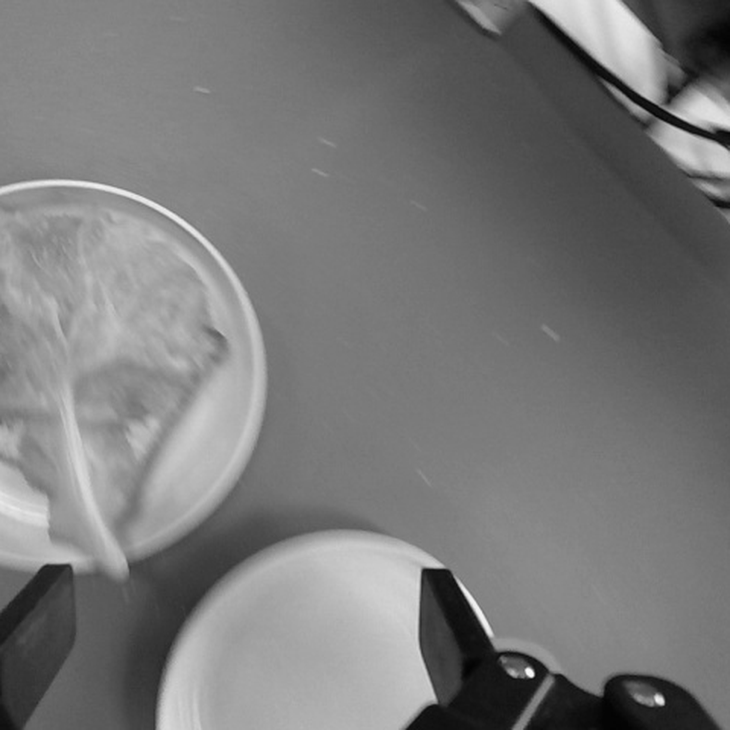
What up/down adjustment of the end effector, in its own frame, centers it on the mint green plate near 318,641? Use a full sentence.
According to the wrist camera, the mint green plate near 318,641 sits relative to the claw's center line at 0.11 m down.
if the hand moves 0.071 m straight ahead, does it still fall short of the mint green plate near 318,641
yep
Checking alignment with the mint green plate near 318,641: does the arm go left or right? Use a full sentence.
The mint green plate near 318,641 is positioned to the gripper's right.
